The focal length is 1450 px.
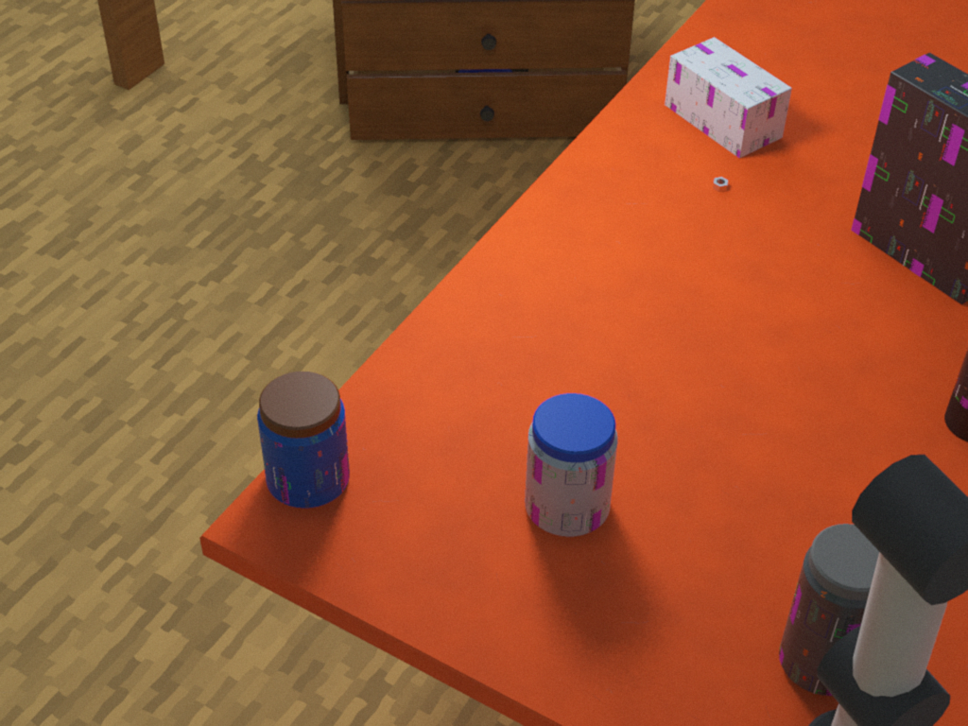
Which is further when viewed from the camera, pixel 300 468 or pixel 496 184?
pixel 496 184

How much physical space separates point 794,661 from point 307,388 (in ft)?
1.596

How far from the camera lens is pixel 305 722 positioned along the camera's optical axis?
189.2 cm

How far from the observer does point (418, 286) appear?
2.497m

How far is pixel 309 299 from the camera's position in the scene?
2.471m

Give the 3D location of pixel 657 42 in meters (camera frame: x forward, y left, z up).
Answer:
(3.053, -0.365, 0.676)

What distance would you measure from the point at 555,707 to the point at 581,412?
257 mm

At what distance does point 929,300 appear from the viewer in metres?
1.574

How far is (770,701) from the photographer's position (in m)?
1.215

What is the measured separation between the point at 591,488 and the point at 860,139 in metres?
0.727

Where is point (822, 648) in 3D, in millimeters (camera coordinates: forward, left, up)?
(1171, -274, -230)

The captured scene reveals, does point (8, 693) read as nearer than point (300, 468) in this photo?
No

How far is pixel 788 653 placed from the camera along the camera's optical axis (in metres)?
1.212

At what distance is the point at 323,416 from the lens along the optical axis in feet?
4.220

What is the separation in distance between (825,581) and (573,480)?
0.248m

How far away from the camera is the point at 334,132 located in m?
2.809

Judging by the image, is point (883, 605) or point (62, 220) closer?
point (883, 605)
